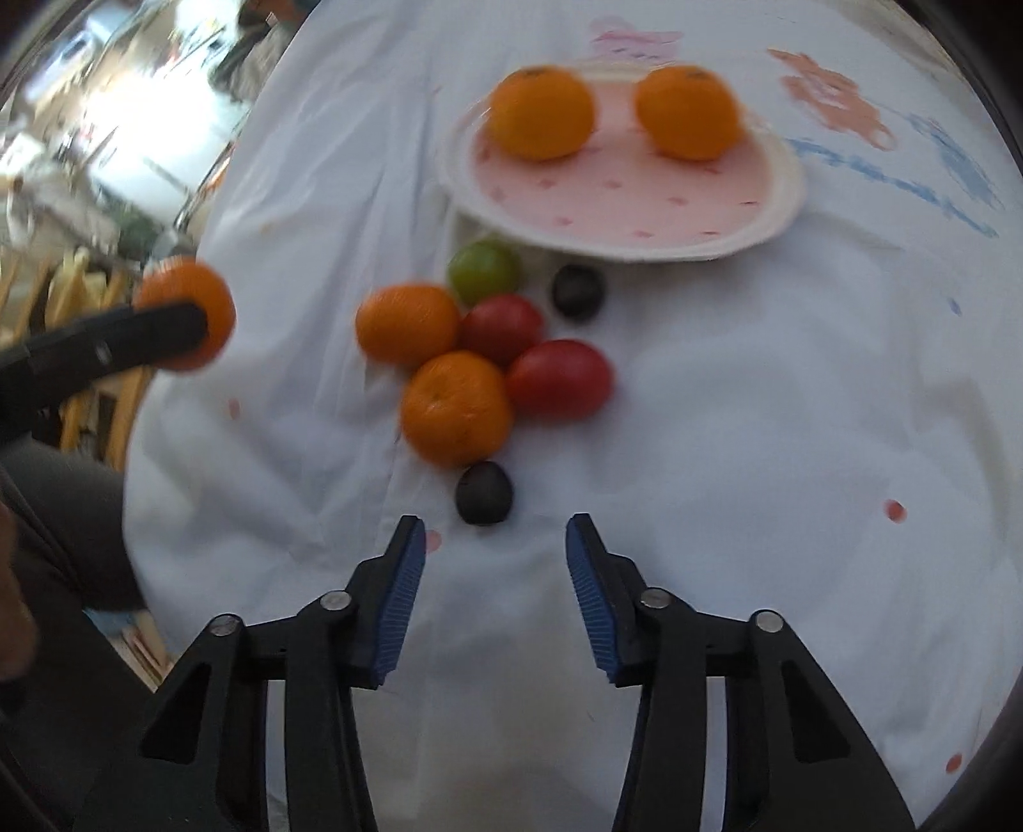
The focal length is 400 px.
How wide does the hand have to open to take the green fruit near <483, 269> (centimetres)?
3.2 cm
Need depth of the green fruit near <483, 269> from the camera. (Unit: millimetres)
157 mm
